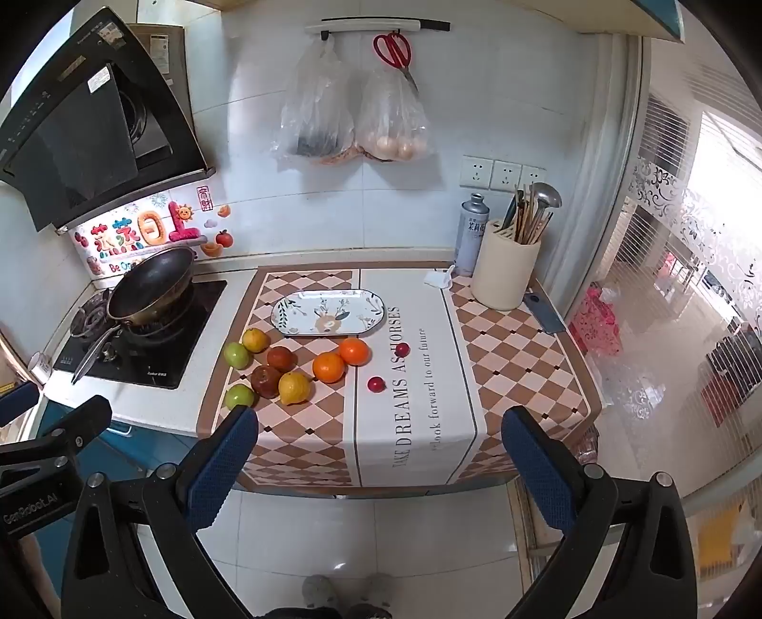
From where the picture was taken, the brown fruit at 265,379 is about 20.7 in away.
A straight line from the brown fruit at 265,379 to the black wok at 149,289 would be 21.8 in long.
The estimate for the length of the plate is 11.0 in.
